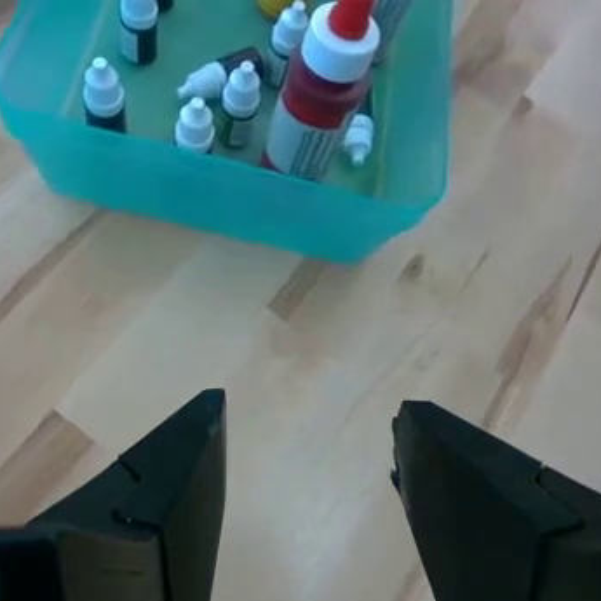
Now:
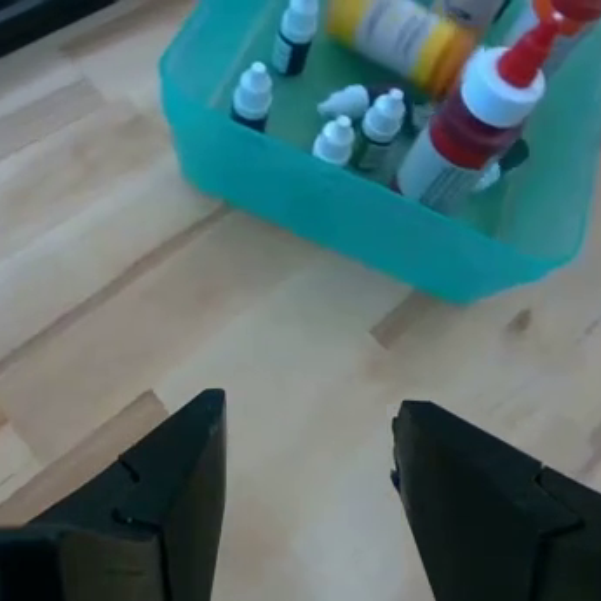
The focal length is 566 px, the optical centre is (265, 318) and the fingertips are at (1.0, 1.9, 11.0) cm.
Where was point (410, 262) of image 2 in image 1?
[293, 232]
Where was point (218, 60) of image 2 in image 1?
[61, 61]
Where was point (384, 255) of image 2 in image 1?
[266, 230]
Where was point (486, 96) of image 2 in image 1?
[325, 54]
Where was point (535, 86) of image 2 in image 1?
[369, 35]
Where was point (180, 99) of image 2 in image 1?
[22, 110]
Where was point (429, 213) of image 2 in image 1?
[300, 182]
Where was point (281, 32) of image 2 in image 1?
[122, 20]
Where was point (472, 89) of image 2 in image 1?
[311, 49]
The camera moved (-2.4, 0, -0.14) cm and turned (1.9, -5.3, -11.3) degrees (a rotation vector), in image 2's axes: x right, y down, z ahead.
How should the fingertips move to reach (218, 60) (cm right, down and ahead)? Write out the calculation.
Match in image 1: (61, 61)
Lens distortion: small
Without the rotation = (61, 61) rotated by (-1.9, 5.3, 11.3) degrees = (170, 61)
Shift in x = 170 - 218 = -48 px
Pixels from centre = 170 - 265 = -95 px
Depth = (focal length × move right - pixels from centre × move ahead) / shift = (566 × (-2.4) - (-95) × (-0.14)) / (-48) = (-1358.4 - 13.3) / (-48) = -1371.7 / (-48) = 28.6 cm
Right of the camera = (x - centre x) × depth / focal length = (218 - 265) × 28.6 / 566 = -2.4 cm
Down from the camera = (y - centre y) × depth / focal length = (60 - 318) × 28.6 / 566 = -13.0 cm
Offset = (right, down, depth) - fingertips = (-2.4, -13.0, 28.6) - (1.0, 1.9, 11.0) = (-3.4, -14.9, 17.6) cm
Is that point where the fingertips would close? no
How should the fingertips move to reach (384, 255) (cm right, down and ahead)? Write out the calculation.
Match in image 1: (266, 230)
Lens distortion: small
Without the rotation = (266, 230) rotated by (-1.9, 5.3, 11.3) degrees = (334, 256)
Shift in x = 334 - 384 = -50 px
Pixels from centre = 334 - 265 = 69 px
Depth = (focal length × move right - pixels from centre × move ahead) / shift = (566 × (-2.4) - 69 × (-0.14)) / (-50) = (-1358.4 - (-9.66)) / (-50) = -1348.74 / (-50) = 27.0 cm
Right of the camera = (x - centre x) × depth / focal length = (384 - 265) × 27.0 / 566 = 5.7 cm
Down from the camera = (y - centre y) × depth / focal length = (255 - 318) × 27.0 / 566 = -3.0 cm
Offset = (right, down, depth) - fingertips = (5.7, -3.0, 27.0) - (1.0, 1.9, 11.0) = (4.7, -4.9, 16.0) cm
Is that point where the fingertips would close? no
